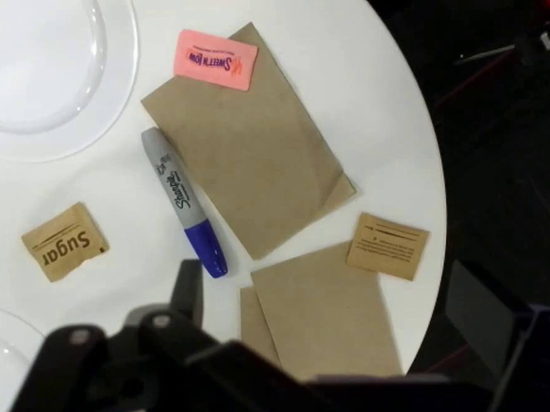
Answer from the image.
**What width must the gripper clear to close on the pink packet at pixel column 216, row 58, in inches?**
About 1.4 inches

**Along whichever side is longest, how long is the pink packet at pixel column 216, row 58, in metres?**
About 0.062 metres

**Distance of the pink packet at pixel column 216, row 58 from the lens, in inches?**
About 14.2 inches

